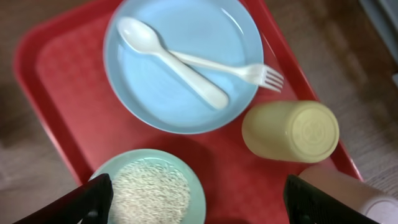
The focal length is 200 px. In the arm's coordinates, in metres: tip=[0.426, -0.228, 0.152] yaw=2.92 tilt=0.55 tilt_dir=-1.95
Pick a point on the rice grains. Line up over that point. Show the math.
Rice grains: at (150, 189)
Where the gripper would land: (186, 150)
Offset right in the image ≈ -0.041 m
Offset up in the image ≈ -0.042 m
Image right, in the arm's axes = (cos(yaw), sin(yaw)) = (cos(2.92), sin(2.92)) = (-0.976, 0.220)
Image up, in the arm's axes = (-sin(yaw), cos(yaw)) = (-0.220, -0.976)
Move = offset right × image right + offset up × image up = -0.041 × (-0.976, 0.220) + (-0.042) × (-0.220, -0.976) = (0.049, 0.032) m
New position = tip + move = (0.426, -0.228) + (0.049, 0.032) = (0.475, -0.196) m
Distance to move = √(0.049² + 0.032²) = 0.059 m
Lined up before moving (within 0.02 m)? 0.059 ≥ 0.02, so no
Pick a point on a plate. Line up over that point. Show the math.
Plate: at (156, 93)
Where the gripper would land: (186, 150)
Offset right in the image ≈ -0.038 m
Offset up in the image ≈ 0.068 m
Image right, in the arm's axes = (cos(yaw), sin(yaw)) = (cos(2.92), sin(2.92)) = (-0.976, 0.220)
Image up, in the arm's axes = (-sin(yaw), cos(yaw)) = (-0.220, -0.976)
Move = offset right × image right + offset up × image up = -0.038 × (-0.976, 0.220) + 0.068 × (-0.220, -0.976) = (0.022, -0.075) m
New position = tip + move = (0.426, -0.228) + (0.022, -0.075) = (0.448, -0.303) m
Distance to move = √(0.022² + (-0.075)²) = 0.078 m
Lined up before moving (within 0.02 m)? 0.078 ≥ 0.02, so no
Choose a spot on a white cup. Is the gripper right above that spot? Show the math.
White cup: at (354, 189)
Where the gripper would land: (186, 150)
Offset right in the image ≈ 0.164 m
Offset up in the image ≈ -0.031 m
Image right, in the arm's axes = (cos(yaw), sin(yaw)) = (cos(2.92), sin(2.92)) = (-0.976, 0.220)
Image up, in the arm's axes = (-sin(yaw), cos(yaw)) = (-0.220, -0.976)
Move = offset right × image right + offset up × image up = 0.164 × (-0.976, 0.220) + (-0.031) × (-0.220, -0.976) = (-0.153, 0.066) m
New position = tip + move = (0.426, -0.228) + (-0.153, 0.066) = (0.273, -0.162) m
Distance to move = √((-0.153)² + 0.066²) = 0.167 m
Lined up (within 0.02 m)? 0.167 ≥ 0.02, so no
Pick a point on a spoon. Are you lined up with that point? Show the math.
Spoon: at (174, 65)
Where the gripper would land: (186, 150)
Offset right in the image ≈ -0.016 m
Offset up in the image ≈ 0.103 m
Image right, in the arm's axes = (cos(yaw), sin(yaw)) = (cos(2.92), sin(2.92)) = (-0.976, 0.220)
Image up, in the arm's axes = (-sin(yaw), cos(yaw)) = (-0.220, -0.976)
Move = offset right × image right + offset up × image up = -0.016 × (-0.976, 0.220) + 0.103 × (-0.220, -0.976) = (-0.007, -0.104) m
New position = tip + move = (0.426, -0.228) + (-0.007, -0.104) = (0.419, -0.332) m
Distance to move = √((-0.007)² + (-0.104)²) = 0.104 m
Lined up (within 0.02 m)? 0.104 ≥ 0.02, so no
